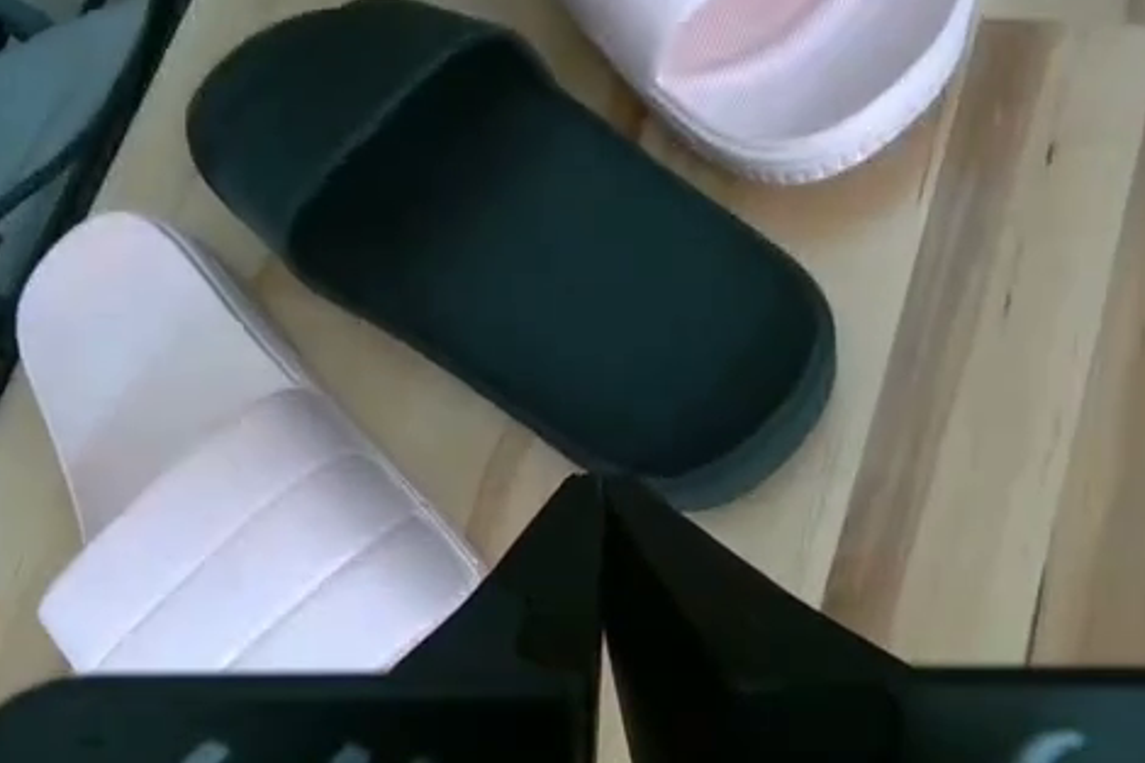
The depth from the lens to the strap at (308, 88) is 232 mm.
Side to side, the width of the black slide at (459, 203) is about 84 mm.
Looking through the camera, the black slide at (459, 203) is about 236 mm away.
